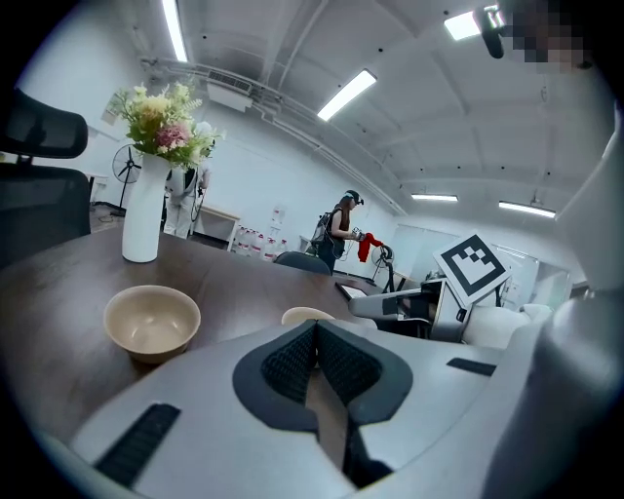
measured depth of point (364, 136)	10 ft
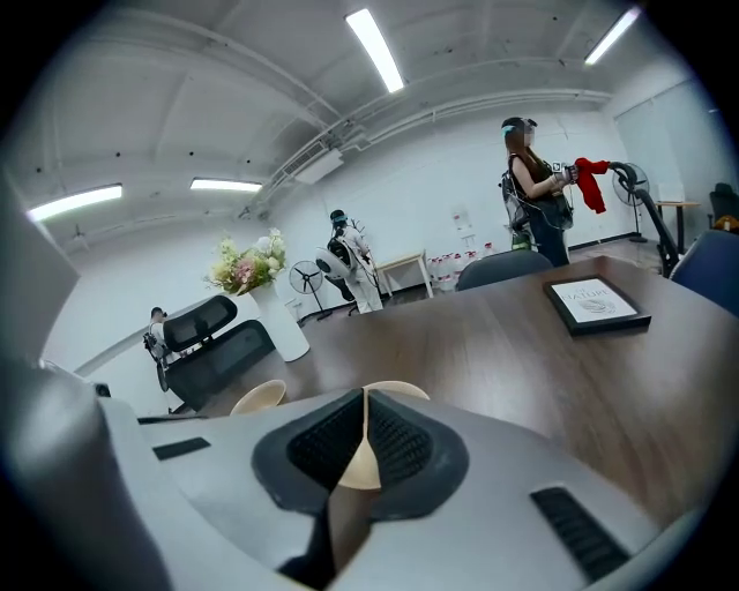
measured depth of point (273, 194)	11 ft
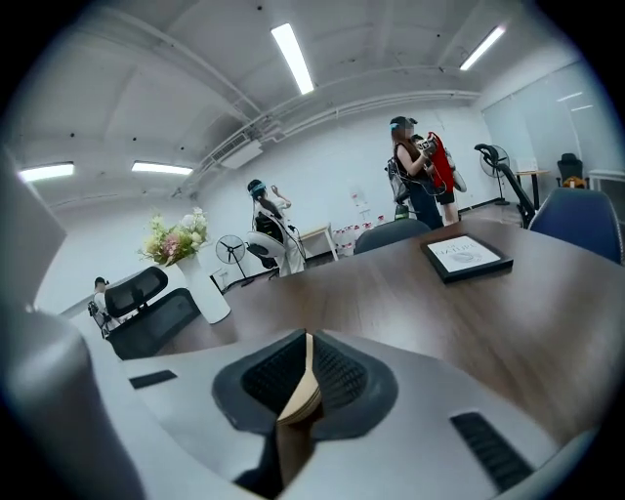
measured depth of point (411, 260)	1 ft
